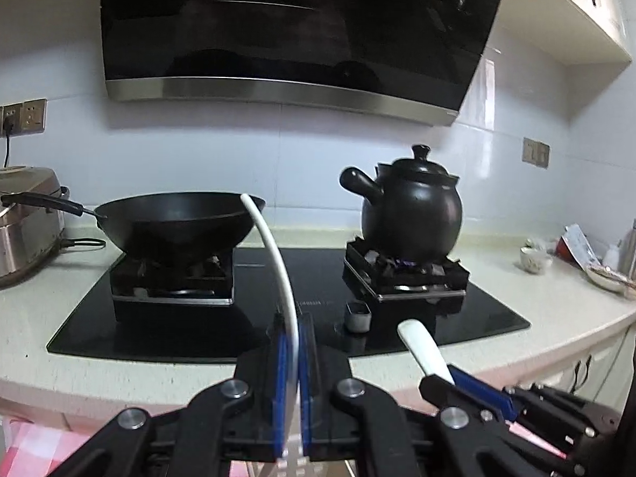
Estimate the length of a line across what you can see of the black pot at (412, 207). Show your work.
Physical span ~ 19.7 cm
Edge pixels: (393, 162), (425, 261)
Span in pixels = sqrt((425 - 393)**2 + (261 - 162)**2) = 104 px
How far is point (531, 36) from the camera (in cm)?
80.2
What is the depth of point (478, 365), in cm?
39.8
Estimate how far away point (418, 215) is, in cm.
56.6
